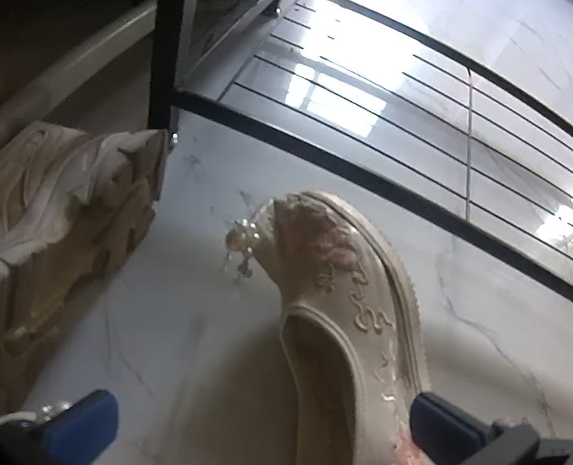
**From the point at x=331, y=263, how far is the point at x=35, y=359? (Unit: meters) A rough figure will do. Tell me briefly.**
Estimated: 0.18 m.

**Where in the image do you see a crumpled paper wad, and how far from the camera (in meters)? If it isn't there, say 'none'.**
none

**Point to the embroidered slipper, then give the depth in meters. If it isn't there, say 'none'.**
x=347, y=355, 0.22 m

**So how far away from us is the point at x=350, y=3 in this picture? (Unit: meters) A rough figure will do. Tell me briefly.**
It's about 0.54 m away.

